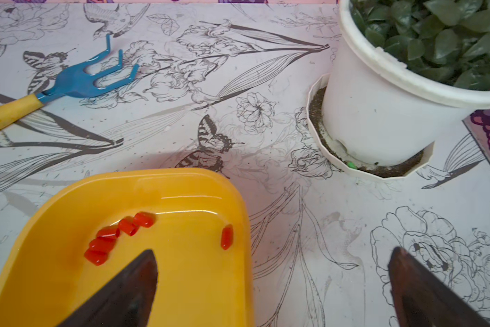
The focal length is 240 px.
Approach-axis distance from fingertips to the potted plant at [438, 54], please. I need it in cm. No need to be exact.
11 centimeters
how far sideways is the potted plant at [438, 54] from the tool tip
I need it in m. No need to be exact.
0.12 meters right
